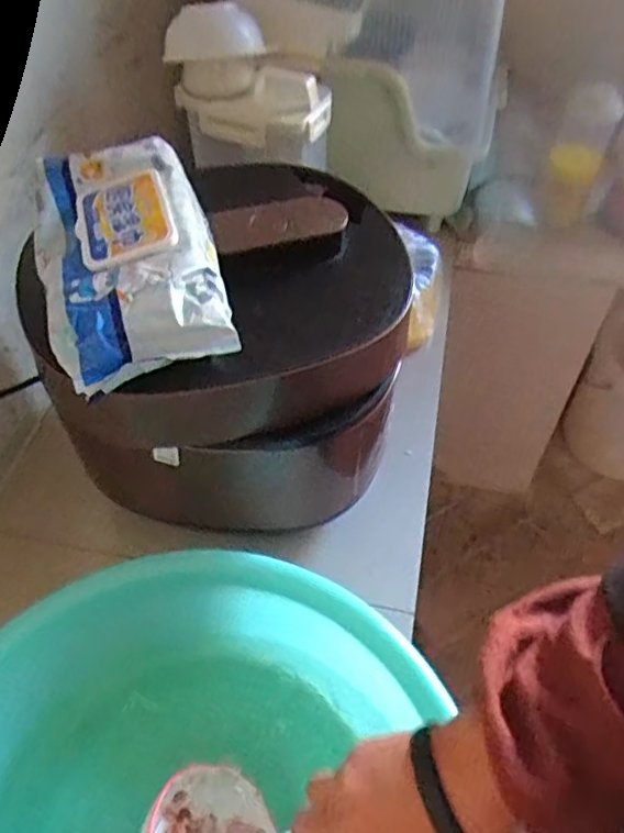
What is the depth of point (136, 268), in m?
0.42
